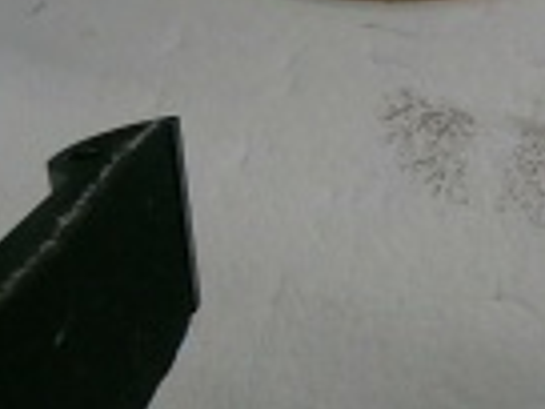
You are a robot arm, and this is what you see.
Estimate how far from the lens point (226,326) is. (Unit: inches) 6.0 in
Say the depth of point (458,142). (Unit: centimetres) 16.3 cm
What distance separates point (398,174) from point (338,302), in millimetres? 28 mm
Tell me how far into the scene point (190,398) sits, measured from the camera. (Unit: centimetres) 14.5 cm
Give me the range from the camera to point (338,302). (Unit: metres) 0.148 m
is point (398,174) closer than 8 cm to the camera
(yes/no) no
